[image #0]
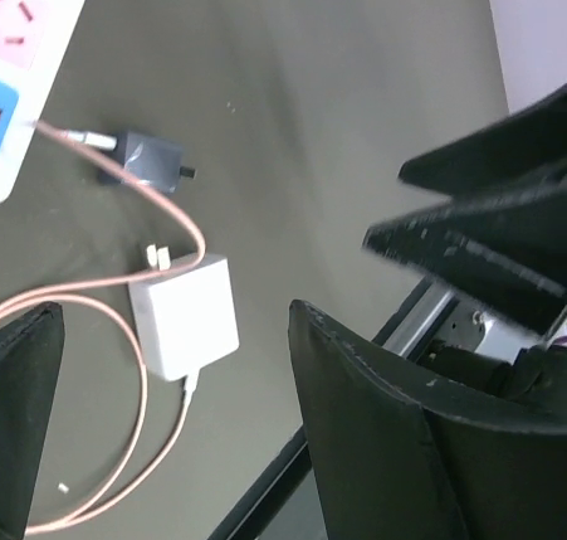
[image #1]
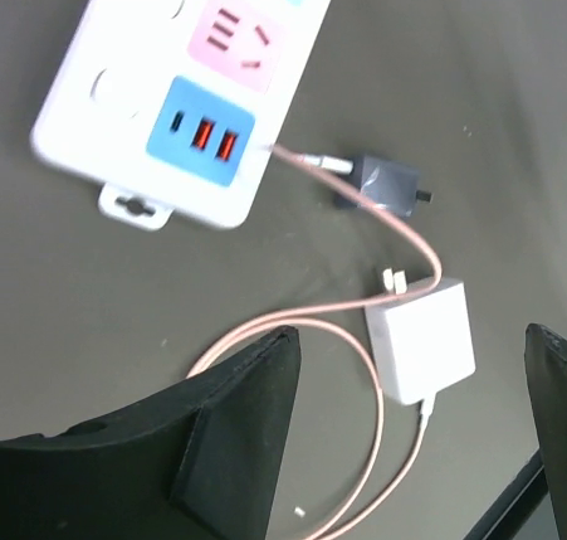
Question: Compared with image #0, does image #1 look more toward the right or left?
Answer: left

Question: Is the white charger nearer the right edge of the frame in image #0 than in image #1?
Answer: no

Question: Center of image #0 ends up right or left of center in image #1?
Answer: right

